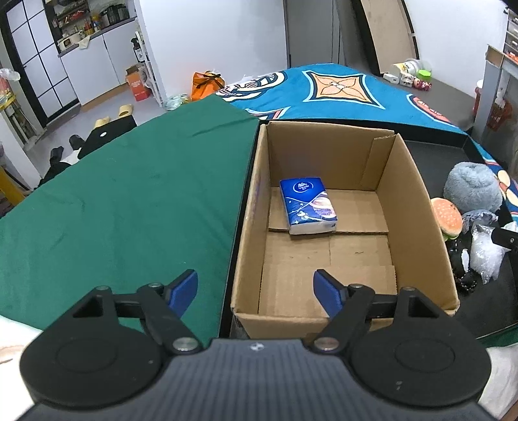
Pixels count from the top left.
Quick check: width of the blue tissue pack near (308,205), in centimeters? About 5 centimeters
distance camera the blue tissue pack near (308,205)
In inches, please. About 10 inches
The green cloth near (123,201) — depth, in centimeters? About 36 centimeters
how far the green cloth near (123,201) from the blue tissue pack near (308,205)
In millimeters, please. About 298 millimeters
